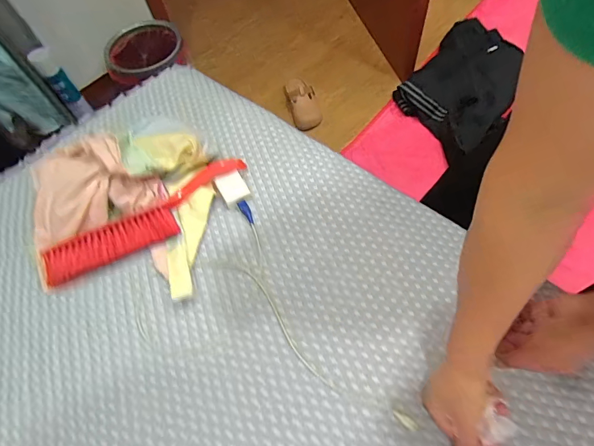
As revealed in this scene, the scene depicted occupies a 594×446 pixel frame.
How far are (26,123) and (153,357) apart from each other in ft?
3.523

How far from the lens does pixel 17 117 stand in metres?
1.157

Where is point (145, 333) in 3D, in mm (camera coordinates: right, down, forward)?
(-224, 164, 544)

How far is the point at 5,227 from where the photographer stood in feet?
2.140

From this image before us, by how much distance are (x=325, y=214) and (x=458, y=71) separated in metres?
1.033

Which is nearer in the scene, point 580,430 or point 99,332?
point 580,430

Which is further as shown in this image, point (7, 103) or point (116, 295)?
point (7, 103)

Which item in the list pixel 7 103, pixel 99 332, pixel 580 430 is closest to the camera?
pixel 580 430

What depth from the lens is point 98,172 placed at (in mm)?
583

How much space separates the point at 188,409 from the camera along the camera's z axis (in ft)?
1.591

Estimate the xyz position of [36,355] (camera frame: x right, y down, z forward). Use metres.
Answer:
(-0.378, 0.193, 0.532)

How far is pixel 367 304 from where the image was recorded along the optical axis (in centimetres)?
53.2

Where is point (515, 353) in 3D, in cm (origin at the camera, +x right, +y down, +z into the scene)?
(25.4, 15.2, 42.6)

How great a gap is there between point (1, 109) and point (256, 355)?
1.176 metres

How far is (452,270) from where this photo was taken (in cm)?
54.8

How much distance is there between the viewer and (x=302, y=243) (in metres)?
0.593

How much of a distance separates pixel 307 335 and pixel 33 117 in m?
1.208

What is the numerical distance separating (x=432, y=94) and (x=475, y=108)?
151 millimetres

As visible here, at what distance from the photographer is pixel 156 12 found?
1514mm

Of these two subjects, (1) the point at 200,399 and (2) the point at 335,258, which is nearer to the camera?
(1) the point at 200,399

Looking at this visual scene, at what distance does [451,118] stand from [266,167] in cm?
88.4

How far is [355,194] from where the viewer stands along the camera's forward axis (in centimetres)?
63.5

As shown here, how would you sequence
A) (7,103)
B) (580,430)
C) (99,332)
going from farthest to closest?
1. (7,103)
2. (99,332)
3. (580,430)
